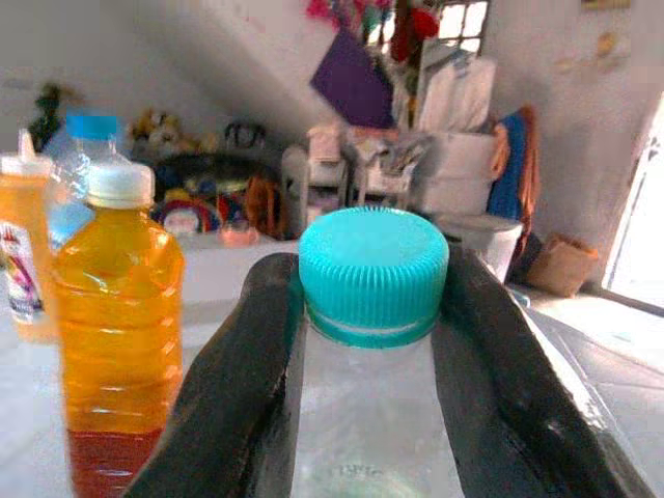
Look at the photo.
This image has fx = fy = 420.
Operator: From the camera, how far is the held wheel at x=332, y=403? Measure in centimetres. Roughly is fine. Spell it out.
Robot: held wheel not visible
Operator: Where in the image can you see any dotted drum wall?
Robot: not in this picture
Operator: Can the camera see the cap right now?
Robot: yes
